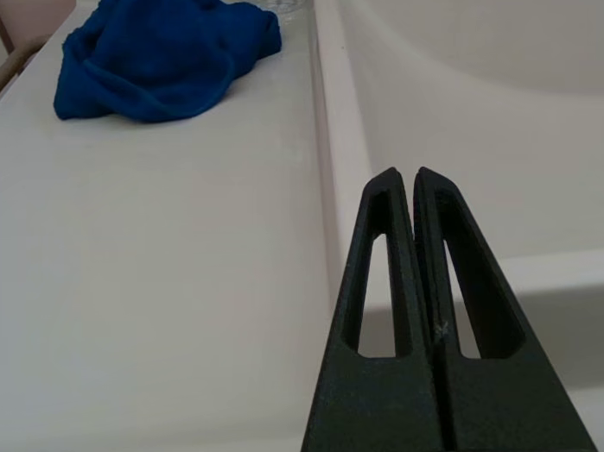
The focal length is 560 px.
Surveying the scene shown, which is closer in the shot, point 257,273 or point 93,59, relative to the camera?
point 257,273

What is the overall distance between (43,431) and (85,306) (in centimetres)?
5.7

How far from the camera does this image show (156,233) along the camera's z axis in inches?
11.16

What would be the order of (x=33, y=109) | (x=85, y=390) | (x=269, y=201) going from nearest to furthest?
(x=85, y=390), (x=269, y=201), (x=33, y=109)

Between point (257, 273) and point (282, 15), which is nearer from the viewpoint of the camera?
point (257, 273)

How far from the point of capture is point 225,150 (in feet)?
1.082

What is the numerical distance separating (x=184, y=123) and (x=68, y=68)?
76 millimetres

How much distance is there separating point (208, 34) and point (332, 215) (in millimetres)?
208

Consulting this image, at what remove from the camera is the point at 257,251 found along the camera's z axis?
10.48 inches

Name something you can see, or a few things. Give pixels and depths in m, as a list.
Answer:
- crumpled dark blue towel (158, 46): 0.359 m

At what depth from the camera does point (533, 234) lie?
0.337 meters

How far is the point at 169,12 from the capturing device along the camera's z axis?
35.5 centimetres

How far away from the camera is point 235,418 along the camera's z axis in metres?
0.204

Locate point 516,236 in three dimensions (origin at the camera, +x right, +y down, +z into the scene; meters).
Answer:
(0.132, 0.007, 0.334)

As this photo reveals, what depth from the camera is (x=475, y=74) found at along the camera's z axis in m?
0.448

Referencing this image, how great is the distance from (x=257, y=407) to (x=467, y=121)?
11.85 inches

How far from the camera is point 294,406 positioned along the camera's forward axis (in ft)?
0.673

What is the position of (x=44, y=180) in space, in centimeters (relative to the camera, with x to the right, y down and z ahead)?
(-14.0, -2.5, 32.5)
